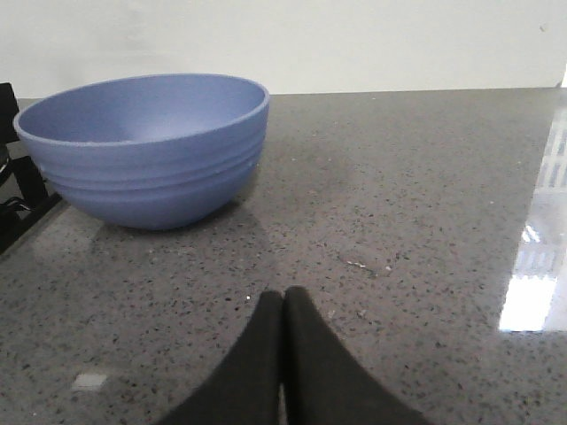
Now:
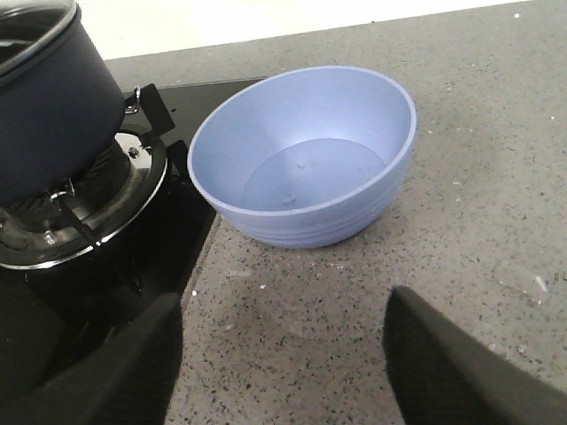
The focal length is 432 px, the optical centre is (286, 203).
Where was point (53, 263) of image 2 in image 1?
out of view
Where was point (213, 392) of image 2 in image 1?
out of view
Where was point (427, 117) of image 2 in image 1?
[292, 150]
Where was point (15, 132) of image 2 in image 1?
out of view
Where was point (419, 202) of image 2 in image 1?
[275, 204]
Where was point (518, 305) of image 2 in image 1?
[360, 278]
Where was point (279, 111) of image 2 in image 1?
[142, 112]
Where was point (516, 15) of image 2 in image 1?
[374, 98]
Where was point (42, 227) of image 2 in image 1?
out of view
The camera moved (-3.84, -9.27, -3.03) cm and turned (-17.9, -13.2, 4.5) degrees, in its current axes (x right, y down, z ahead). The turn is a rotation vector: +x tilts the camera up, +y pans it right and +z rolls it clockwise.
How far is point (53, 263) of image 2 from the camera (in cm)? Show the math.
In image 1: out of view, so can't triangulate
Depth by eye ≈ 34.4 cm
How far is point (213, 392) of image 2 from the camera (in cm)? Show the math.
In image 1: out of view, so can't triangulate
Depth by eye ≈ 25.2 cm
